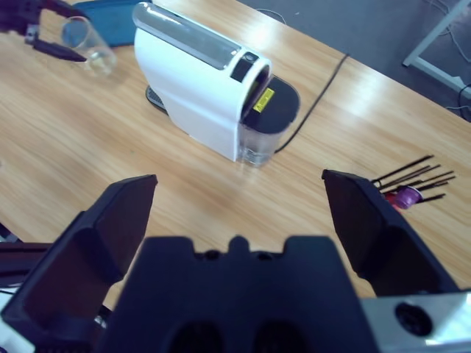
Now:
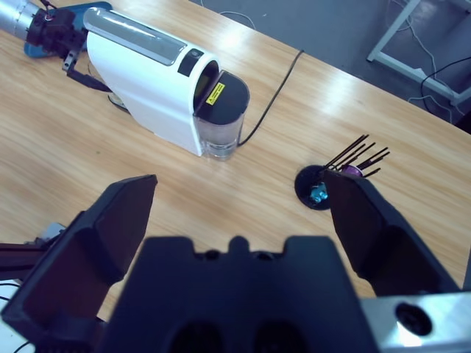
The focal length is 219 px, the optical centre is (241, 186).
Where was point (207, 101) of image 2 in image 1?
[255, 107]
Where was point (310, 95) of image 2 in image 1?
[353, 101]
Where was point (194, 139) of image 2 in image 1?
[234, 145]
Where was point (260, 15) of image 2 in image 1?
[292, 14]
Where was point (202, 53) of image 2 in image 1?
[257, 57]
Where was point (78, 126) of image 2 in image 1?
[114, 123]
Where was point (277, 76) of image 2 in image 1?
[320, 80]
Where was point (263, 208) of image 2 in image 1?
[298, 221]
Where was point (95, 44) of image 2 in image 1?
[143, 42]
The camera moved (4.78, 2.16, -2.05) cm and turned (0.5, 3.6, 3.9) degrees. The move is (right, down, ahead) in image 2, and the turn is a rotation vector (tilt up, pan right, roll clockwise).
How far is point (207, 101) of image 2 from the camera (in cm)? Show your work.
Match in image 1: (255, 107)
Lens distortion: small
Without the rotation = (255, 107) rotated by (-0.5, -3.6, -3.9) degrees = (236, 109)
Parallax in x = 236 - 207 = 29 px
Pixels from centre = 236 - 241 = -5 px
Depth = (focal length * move right - pixels from centre * move ahead) / parallax = (219 * 4.78 - (-5) * (-2.05)) / 29 = (1046.82 - 10.25) / 29 = 1036.57 / 29 = 35.7 cm
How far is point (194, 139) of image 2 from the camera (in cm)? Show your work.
Match in image 1: (234, 145)
Lens distortion: small
Without the rotation = (234, 145) rotated by (-0.5, -3.6, -3.9) degrees = (217, 148)
Parallax in x = 217 - 194 = 23 px
Pixels from centre = 217 - 241 = -24 px
Depth = (focal length * move right - pixels from centre * move ahead) / parallax = (219 * 4.78 - (-24) * (-2.05)) / 23 = (1046.82 - 49.2) / 23 = 997.62 / 23 = 43.4 cm
